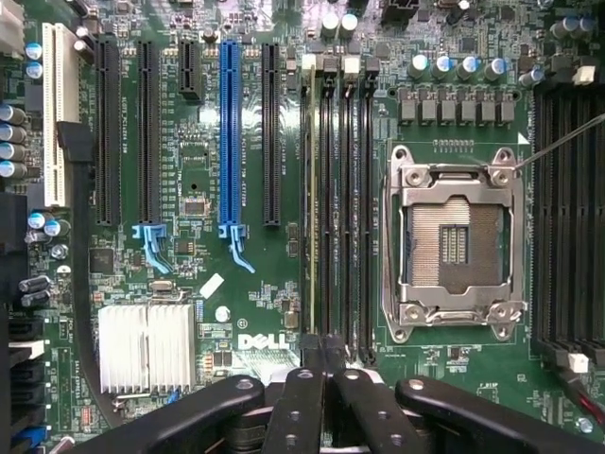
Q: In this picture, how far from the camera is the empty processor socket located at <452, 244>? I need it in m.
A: 0.195 meters
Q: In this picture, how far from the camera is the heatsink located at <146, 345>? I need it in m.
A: 0.184 meters
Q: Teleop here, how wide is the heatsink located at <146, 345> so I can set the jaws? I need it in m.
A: 0.044 meters
